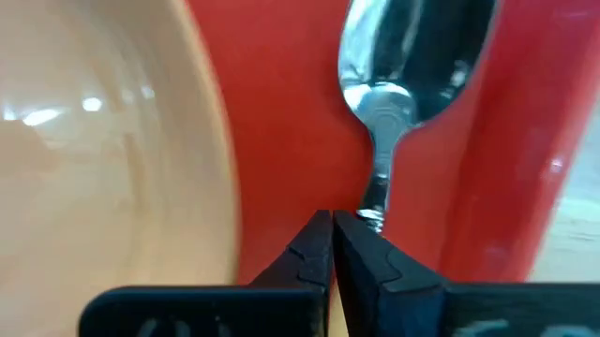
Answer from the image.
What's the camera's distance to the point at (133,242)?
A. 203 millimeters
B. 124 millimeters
B.
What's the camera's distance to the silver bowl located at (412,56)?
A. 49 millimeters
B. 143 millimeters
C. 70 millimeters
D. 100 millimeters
D.
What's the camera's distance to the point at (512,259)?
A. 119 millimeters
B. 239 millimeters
A.
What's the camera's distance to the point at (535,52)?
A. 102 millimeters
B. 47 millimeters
A.
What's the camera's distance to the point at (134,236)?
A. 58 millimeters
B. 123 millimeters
B.
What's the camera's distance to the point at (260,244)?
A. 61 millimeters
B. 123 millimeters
B.
